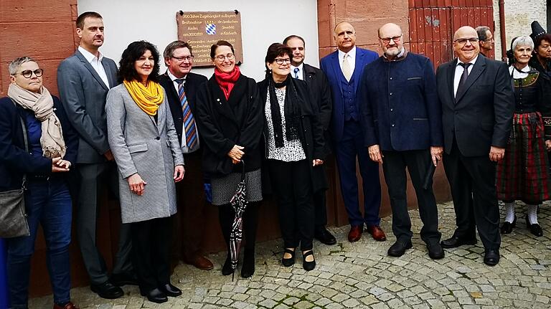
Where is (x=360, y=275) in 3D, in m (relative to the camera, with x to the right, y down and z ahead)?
(0.73, 1.04, 4.89)

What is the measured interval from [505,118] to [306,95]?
66.2 inches

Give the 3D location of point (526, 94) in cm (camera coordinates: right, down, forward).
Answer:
(243, -58, 552)

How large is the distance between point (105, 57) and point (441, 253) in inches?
134

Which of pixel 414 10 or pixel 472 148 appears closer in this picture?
pixel 472 148

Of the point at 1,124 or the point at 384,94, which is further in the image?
the point at 384,94

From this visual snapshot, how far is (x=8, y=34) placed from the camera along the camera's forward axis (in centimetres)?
460

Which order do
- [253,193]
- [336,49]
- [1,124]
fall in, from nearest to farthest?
[1,124] < [253,193] < [336,49]

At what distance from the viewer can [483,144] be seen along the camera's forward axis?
15.9 feet

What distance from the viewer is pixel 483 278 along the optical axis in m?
4.65

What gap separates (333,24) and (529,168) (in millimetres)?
2462

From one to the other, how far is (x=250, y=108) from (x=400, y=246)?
6.29 feet

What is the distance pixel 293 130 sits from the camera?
16.2 ft

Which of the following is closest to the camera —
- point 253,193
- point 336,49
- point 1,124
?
point 1,124

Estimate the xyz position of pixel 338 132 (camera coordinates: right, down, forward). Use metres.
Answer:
(0.63, -0.22, 5.63)

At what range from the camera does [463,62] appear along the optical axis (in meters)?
4.95

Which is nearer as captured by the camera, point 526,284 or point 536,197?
point 526,284

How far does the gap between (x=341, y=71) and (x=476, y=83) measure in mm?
1339

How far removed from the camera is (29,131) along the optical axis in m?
4.10

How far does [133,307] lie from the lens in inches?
177

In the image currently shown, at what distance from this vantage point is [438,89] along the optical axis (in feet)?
16.7

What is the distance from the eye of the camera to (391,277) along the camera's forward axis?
189 inches
